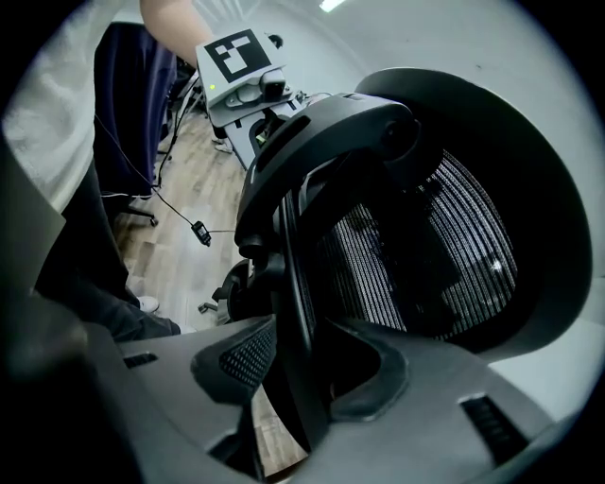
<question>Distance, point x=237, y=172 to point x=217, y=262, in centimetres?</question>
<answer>126.8cm.</answer>
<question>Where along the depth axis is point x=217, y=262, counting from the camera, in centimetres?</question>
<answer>99.6cm.</answer>
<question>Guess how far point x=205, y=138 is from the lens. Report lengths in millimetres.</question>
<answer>1574mm.</answer>
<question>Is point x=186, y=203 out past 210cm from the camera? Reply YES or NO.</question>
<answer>NO.</answer>
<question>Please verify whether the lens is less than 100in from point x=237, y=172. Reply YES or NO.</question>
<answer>YES.</answer>
